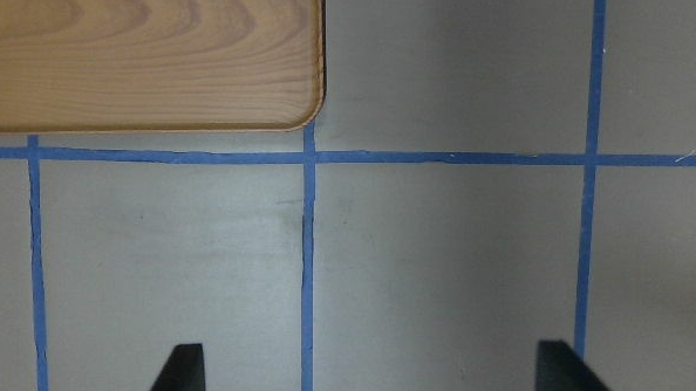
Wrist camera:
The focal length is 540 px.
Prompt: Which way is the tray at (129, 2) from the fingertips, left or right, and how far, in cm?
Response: Estimate: 17.8 centimetres to the left.

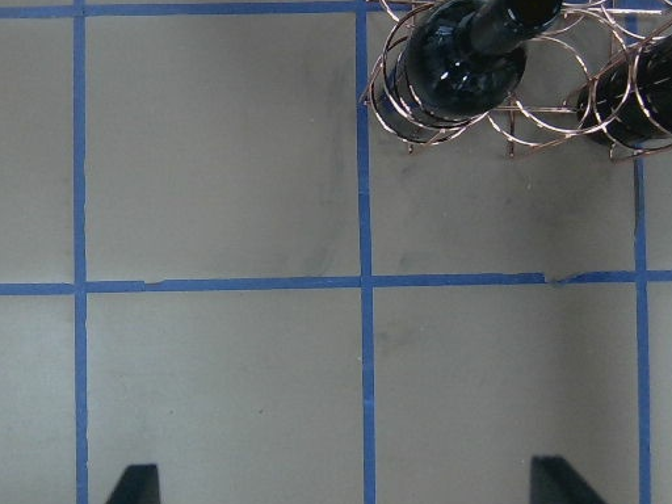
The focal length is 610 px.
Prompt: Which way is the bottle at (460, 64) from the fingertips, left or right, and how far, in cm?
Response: Estimate: 8.0 centimetres to the right.

